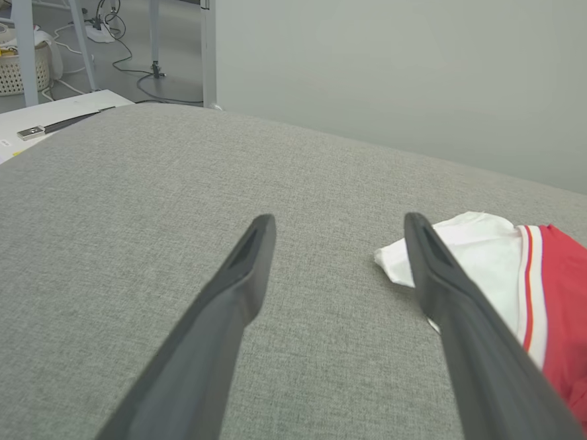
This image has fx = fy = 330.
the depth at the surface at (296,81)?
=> 569 mm
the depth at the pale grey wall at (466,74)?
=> 482 mm
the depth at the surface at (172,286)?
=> 196 mm
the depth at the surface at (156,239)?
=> 223 mm
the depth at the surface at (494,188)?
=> 332 mm
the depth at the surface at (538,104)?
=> 476 mm
